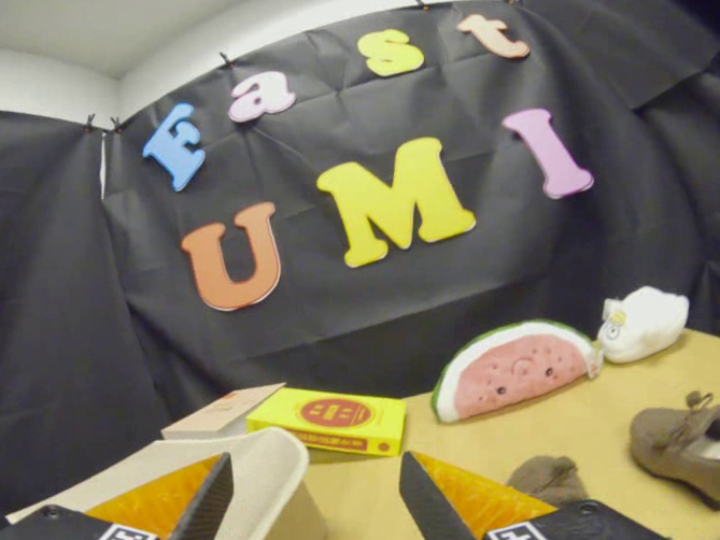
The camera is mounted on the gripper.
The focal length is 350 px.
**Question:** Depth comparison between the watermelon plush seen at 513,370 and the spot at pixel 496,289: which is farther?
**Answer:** the spot at pixel 496,289

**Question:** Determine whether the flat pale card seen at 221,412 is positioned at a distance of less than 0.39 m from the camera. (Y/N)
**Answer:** N

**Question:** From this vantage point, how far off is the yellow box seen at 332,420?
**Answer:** 0.524 m

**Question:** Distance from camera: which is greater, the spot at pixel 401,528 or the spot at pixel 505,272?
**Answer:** the spot at pixel 505,272

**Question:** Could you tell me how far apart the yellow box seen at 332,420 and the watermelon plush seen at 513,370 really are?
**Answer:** 0.320 m

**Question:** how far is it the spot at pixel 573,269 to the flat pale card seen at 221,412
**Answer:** 0.934 m

